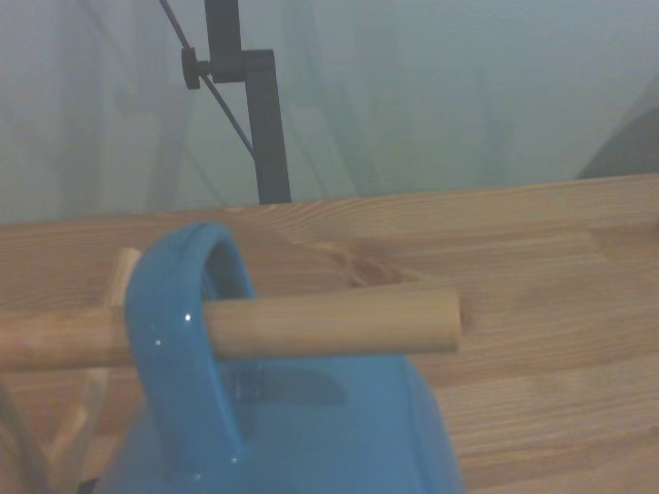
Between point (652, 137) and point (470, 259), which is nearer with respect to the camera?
point (470, 259)

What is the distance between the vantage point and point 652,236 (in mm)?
458

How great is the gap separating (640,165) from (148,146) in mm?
674

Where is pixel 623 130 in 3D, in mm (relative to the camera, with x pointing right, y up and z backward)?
(395, 161, -854)

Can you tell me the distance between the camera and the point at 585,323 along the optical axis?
39.8cm

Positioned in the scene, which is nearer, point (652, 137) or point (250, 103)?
point (250, 103)

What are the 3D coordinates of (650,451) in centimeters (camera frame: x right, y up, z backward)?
(17.3, -10.8, -34.2)

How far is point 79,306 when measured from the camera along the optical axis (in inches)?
14.92

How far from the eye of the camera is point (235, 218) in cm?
44.1

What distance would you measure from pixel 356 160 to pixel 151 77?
0.272 metres

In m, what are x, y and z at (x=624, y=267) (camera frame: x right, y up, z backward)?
(0.202, -0.011, -0.434)

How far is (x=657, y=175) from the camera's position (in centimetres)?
50.7

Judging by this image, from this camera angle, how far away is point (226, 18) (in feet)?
1.647

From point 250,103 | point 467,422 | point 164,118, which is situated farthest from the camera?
point 164,118

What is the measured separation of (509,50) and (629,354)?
45.5 cm

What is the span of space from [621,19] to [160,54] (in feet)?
1.689

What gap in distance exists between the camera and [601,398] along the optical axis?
36.2 cm

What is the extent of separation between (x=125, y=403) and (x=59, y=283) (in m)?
0.097

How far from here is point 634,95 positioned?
2.673ft

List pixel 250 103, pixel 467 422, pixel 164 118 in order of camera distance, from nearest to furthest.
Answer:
pixel 467 422 < pixel 250 103 < pixel 164 118

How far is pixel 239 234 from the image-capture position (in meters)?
0.432

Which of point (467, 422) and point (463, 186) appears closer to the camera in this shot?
point (467, 422)

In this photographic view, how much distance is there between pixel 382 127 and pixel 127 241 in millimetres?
440
